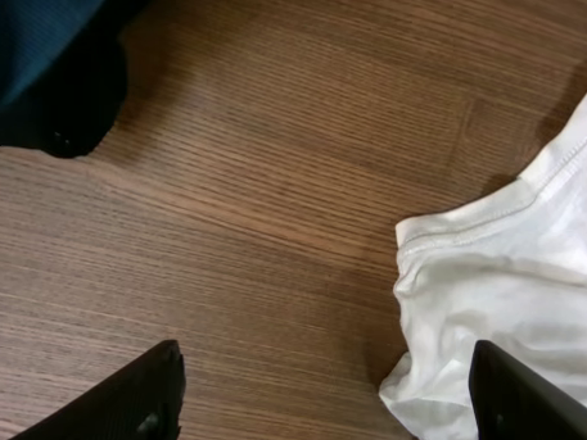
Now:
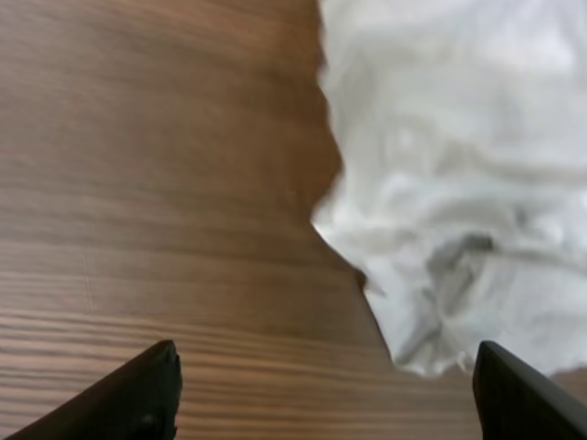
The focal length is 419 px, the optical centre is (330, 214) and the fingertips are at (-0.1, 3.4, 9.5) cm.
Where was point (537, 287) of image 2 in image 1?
out of view
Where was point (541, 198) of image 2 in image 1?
[579, 385]
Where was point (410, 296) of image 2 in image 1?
out of view
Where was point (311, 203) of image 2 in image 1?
[379, 378]
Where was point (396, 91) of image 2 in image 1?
[452, 296]
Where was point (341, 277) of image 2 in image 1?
out of view
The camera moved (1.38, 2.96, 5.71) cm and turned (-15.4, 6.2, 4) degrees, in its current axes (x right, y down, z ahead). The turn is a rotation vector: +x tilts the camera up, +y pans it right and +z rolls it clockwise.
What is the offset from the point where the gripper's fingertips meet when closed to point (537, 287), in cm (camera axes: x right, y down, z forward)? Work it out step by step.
Same point in image 1: out of view, so can't triangulate
Depth ≈ 23.1 cm
Right of the camera = (x - centre x) * depth / focal length = (537 - 330) * 23.1 / 419 = 11.4 cm
Down from the camera = (y - centre y) * depth / focal length = (287 - 214) * 23.1 / 419 = 4.0 cm
Offset = (right, down, depth) - fingertips = (11.4, 4.0, 23.1) - (-0.1, 3.4, 9.5) = (11.5, 0.6, 13.6) cm
Between the fingers? no
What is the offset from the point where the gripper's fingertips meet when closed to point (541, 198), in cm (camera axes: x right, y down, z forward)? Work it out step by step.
Same point in image 1: (579, 385)
Lens distortion: too large to triangulate
Depth ≈ 20.9 cm
Right of the camera = (x - centre x) * depth / focal length = (541 - 330) * 20.9 / 419 = 10.5 cm
Down from the camera = (y - centre y) * depth / focal length = (198 - 214) * 20.9 / 419 = -0.8 cm
Offset = (right, down, depth) - fingertips = (10.5, -0.8, 20.9) - (-0.1, 3.4, 9.5) = (10.6, -4.2, 11.4) cm
Between the fingers? no
